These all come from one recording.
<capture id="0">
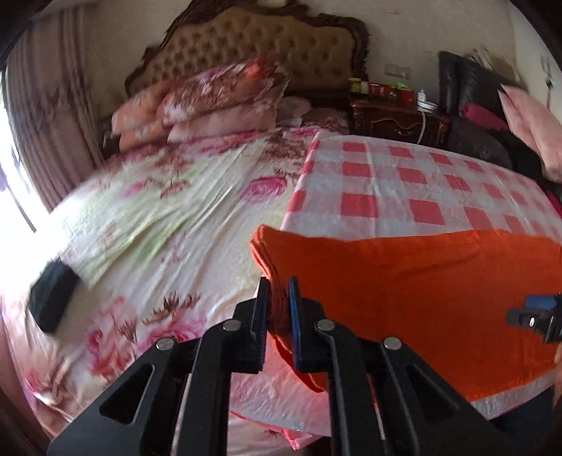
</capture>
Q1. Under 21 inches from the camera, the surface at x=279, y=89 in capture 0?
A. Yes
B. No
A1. B

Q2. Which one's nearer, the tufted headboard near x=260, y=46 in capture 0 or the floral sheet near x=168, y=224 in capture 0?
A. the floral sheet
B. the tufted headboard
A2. A

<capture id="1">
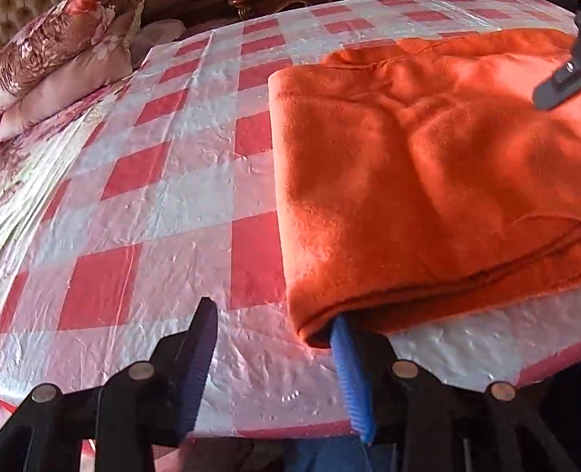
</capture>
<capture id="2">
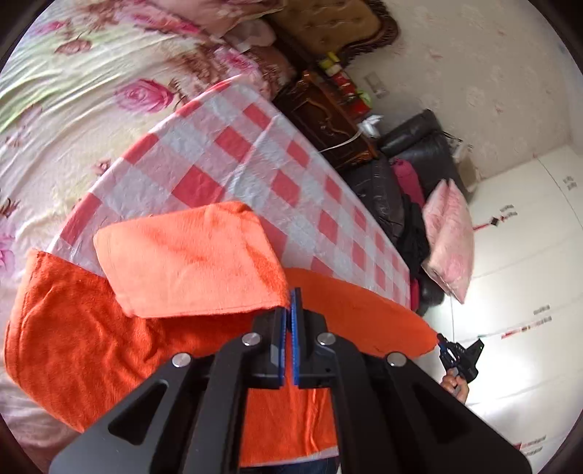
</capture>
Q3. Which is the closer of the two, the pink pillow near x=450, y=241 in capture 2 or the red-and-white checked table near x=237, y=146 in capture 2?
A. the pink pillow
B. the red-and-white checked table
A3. B

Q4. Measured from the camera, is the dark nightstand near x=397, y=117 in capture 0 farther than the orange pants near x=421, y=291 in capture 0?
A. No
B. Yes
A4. B

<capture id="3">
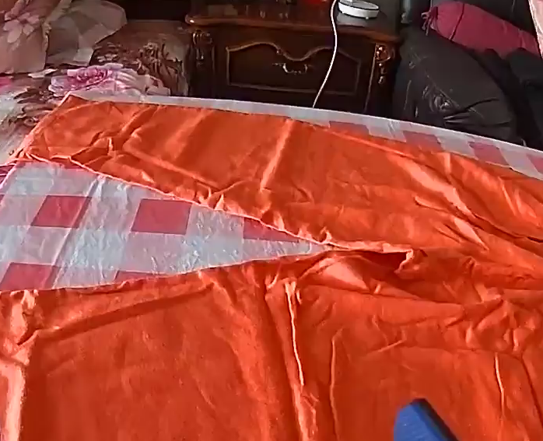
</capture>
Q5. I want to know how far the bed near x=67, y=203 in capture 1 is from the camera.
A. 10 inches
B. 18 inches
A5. A

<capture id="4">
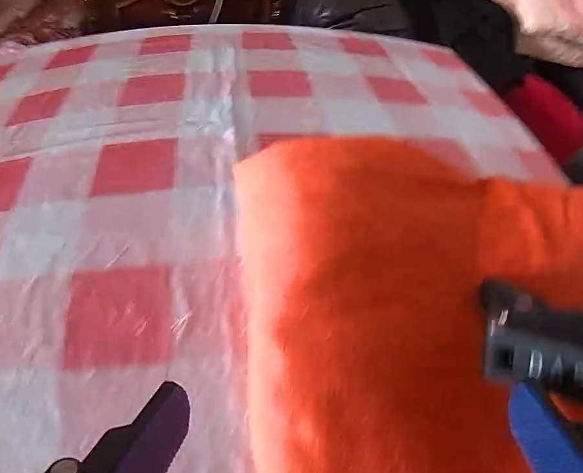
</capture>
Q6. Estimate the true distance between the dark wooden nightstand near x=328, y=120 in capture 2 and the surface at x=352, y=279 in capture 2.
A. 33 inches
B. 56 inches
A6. A

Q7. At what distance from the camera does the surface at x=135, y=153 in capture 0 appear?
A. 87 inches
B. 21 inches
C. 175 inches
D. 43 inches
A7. D

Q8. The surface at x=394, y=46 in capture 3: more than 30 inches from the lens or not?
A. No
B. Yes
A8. B

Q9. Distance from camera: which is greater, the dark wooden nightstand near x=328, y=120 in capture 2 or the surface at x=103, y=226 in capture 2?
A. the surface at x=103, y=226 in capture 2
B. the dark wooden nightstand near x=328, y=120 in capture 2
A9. B

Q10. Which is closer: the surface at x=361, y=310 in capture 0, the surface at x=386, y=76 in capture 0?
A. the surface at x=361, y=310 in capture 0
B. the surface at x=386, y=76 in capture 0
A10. A

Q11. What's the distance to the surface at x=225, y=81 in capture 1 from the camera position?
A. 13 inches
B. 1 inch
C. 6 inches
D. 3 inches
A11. A

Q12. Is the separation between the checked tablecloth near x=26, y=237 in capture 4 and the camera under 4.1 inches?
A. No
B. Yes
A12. A

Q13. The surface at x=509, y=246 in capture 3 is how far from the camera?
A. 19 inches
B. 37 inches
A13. A

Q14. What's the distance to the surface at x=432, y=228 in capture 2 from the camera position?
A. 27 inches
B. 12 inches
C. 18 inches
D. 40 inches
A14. D

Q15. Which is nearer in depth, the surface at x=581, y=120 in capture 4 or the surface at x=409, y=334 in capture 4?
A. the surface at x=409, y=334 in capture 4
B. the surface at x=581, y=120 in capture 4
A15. A

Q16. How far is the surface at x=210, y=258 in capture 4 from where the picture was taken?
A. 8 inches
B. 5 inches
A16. A

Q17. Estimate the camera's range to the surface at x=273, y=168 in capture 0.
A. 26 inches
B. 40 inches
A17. A

